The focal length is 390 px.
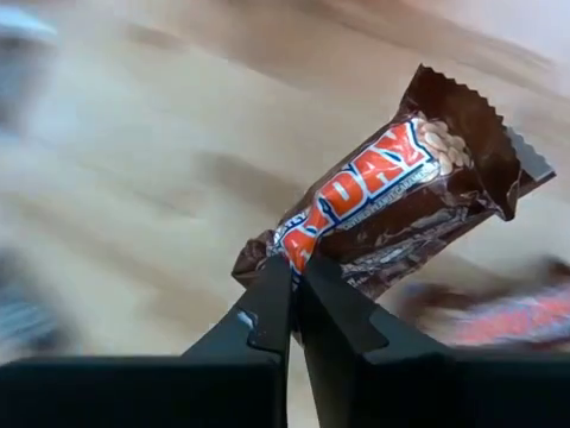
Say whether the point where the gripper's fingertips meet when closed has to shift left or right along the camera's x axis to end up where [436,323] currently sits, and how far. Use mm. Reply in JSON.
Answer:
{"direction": "right", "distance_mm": 66}

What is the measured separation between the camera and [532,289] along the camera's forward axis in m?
0.180

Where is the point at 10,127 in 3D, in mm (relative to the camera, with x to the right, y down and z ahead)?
(-164, -51, 218)

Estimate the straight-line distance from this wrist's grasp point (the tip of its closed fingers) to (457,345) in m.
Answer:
0.105

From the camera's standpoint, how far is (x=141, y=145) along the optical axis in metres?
0.209

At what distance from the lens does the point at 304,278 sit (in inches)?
3.58

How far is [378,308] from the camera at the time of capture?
7.5cm

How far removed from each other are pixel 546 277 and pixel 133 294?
8.37 inches

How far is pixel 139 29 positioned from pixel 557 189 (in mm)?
226

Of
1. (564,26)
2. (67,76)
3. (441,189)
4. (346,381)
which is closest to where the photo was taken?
(346,381)

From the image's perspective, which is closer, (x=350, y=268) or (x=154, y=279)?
(x=350, y=268)

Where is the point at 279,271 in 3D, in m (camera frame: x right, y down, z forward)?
(-0.001, 0.014, 0.093)

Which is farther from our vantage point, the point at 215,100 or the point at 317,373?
the point at 215,100

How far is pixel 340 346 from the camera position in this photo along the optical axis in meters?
0.067

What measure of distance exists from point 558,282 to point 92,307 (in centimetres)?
24.2

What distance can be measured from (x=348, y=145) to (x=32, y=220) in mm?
188

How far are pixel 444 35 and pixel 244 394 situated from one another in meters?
0.199

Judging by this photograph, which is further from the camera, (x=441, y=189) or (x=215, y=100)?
(x=215, y=100)

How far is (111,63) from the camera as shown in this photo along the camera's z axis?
0.681ft

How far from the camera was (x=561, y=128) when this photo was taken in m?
0.183

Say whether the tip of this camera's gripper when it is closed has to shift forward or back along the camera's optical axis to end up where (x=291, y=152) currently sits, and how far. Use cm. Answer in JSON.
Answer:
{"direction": "forward", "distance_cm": 8.9}

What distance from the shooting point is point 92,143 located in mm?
212

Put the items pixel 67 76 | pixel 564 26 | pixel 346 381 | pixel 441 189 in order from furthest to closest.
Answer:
pixel 67 76 > pixel 564 26 > pixel 441 189 > pixel 346 381

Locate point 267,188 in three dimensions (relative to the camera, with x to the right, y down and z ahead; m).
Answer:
(-0.009, -0.013, 0.202)

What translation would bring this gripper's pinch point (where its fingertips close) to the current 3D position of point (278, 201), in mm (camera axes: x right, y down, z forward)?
(-8, -24, 92)

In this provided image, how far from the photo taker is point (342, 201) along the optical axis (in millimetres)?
104

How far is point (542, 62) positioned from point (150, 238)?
21.4 centimetres
